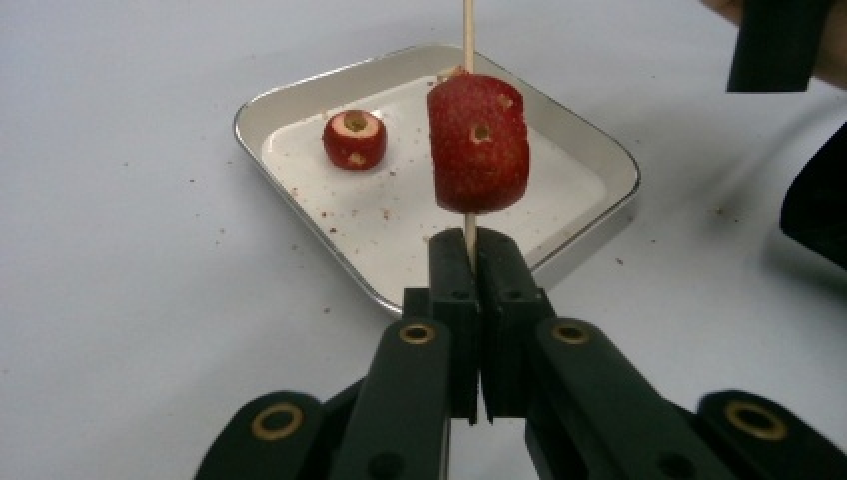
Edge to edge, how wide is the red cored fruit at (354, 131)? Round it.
3 centimetres.
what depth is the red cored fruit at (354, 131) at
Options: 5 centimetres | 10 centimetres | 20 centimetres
20 centimetres
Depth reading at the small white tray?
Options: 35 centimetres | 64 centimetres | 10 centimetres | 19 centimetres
19 centimetres
